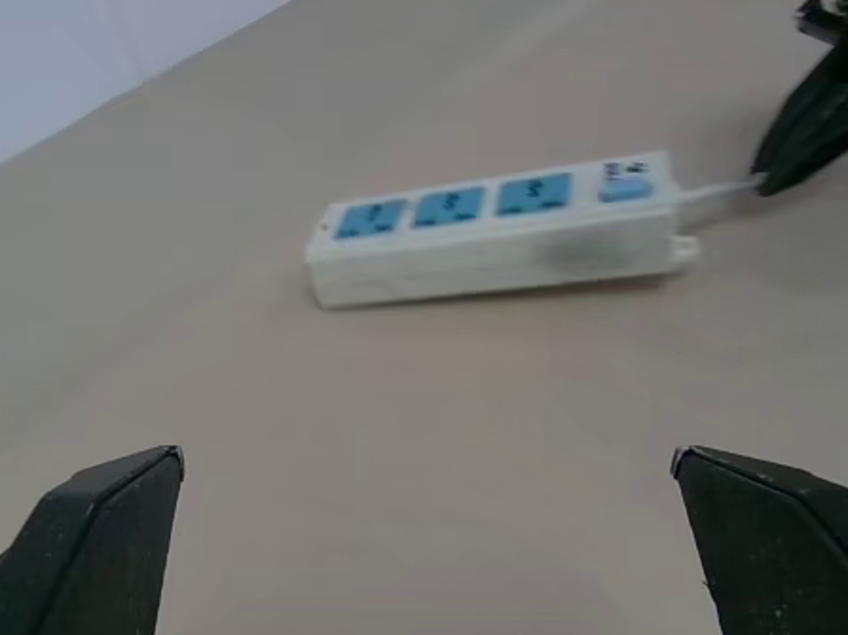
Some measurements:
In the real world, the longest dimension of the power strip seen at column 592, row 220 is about 15.8 cm.
